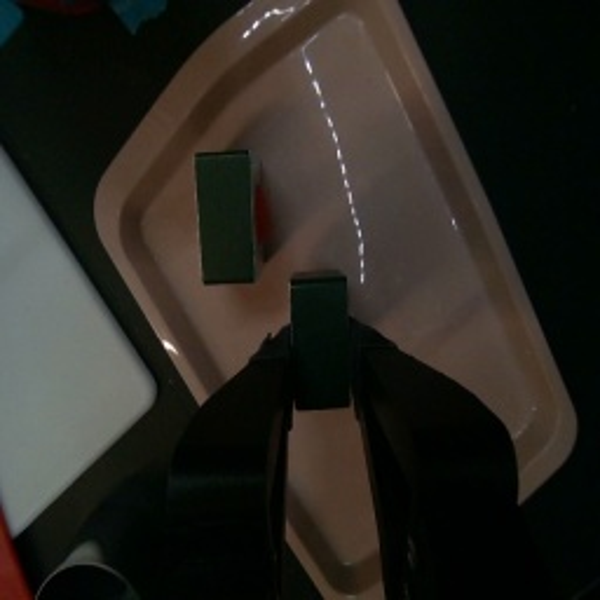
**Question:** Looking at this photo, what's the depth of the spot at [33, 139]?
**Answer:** It's roughly 6.5in from the lens.

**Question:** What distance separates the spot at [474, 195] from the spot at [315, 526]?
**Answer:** My estimate is 5.8in.

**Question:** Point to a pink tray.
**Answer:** [446, 237]

